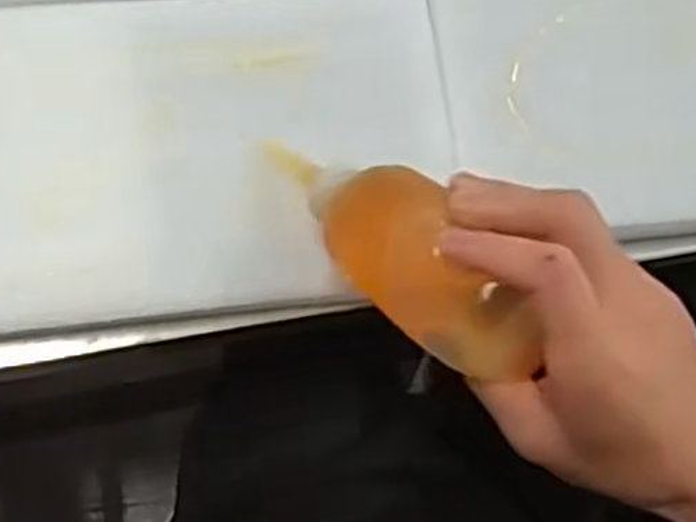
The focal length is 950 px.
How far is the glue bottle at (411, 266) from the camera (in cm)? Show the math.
Opposite edges: (266, 146), (540, 371)
Physical span ≈ 14.9 cm
Span in pixels = √((540 - 266)² + (371 - 146)²) = 355 px
Depth = focal length × physical span / span in pixels = 950 × 14.9 / 355 = 39.9 cm
